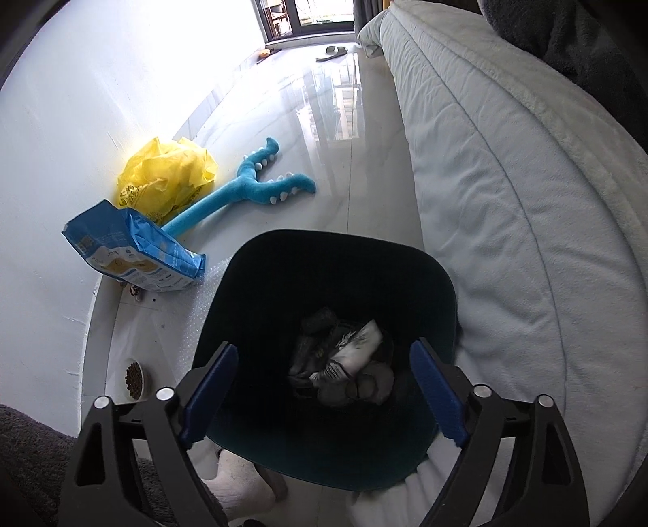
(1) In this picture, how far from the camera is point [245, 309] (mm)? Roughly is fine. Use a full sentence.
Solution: The photo places point [245, 309] at a depth of 265 mm.
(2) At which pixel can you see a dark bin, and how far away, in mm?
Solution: [259, 259], 255 mm
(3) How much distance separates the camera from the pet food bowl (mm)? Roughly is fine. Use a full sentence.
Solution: The range from the camera to the pet food bowl is 468 mm.
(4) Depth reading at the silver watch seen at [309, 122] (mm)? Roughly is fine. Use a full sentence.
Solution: This image doesn't seem to have a silver watch in it.
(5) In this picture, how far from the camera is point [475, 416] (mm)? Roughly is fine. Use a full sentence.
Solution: The camera sees point [475, 416] at a depth of 62 mm.
